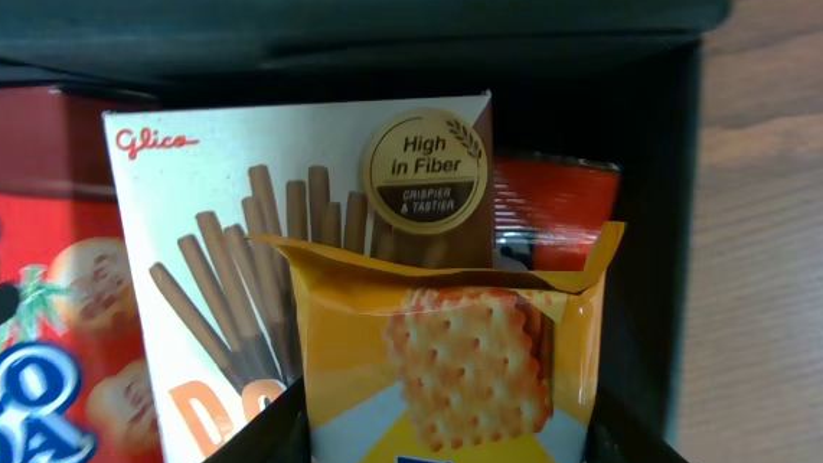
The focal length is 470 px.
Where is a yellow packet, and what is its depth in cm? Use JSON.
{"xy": [450, 352], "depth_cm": 7.2}
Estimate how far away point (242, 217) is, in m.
0.091
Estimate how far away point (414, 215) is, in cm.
9.2
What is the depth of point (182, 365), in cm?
9.7
